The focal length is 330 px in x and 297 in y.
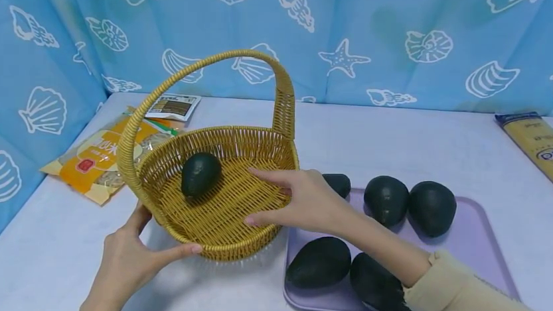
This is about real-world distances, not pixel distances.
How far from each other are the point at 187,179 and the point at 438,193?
38.1cm

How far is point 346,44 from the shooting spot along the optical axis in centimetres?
63.1

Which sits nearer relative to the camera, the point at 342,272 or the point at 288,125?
the point at 342,272

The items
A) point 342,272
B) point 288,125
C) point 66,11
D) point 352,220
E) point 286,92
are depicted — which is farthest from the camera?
point 66,11

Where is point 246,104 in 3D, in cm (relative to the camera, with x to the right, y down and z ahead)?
(-6.4, -11.9, 69.5)

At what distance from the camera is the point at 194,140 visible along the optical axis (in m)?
0.57

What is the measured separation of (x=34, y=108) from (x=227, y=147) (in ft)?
1.14

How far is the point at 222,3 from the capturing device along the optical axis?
1.899ft

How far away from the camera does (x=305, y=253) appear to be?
0.42 metres

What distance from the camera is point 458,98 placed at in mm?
699

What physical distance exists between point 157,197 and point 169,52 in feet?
1.11

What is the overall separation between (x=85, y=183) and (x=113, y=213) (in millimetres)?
88

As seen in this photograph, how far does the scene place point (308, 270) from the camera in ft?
1.39

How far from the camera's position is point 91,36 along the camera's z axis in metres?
0.67

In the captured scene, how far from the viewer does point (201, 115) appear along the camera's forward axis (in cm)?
69.8

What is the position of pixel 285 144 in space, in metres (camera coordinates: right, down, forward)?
(0.015, -0.021, 0.557)

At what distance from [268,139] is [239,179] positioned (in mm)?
94

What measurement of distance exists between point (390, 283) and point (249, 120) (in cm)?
42.5

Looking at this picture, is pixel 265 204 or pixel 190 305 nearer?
pixel 190 305

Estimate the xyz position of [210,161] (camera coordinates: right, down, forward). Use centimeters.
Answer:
(-10.8, 1.2, 53.1)

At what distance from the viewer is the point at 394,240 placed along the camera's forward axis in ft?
1.04

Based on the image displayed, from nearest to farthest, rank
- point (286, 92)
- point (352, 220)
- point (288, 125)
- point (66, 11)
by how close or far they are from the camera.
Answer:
point (352, 220) → point (286, 92) → point (288, 125) → point (66, 11)
